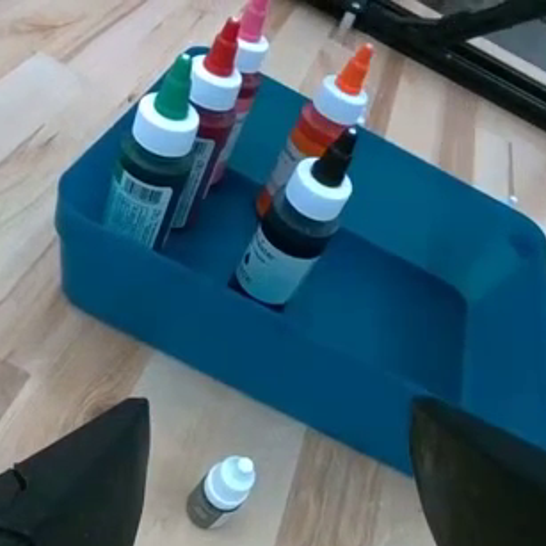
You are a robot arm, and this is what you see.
1. The teal rectangular plastic bin seen at x=415, y=319 is where the white-topped bottle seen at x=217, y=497 needs to go. Does it have to move closer to the camera or farther from the camera?
farther
2. in the frame, does the teal rectangular plastic bin seen at x=415, y=319 sit left or right of the white-topped bottle?
right
3. Hey, quick question: would the white-topped bottle be narrow enough for the gripper if the fingers open to 4 cm? True or false?
true
4. Relative to where the teal rectangular plastic bin seen at x=415, y=319 is in the frame, is the white-topped bottle up or down?
down
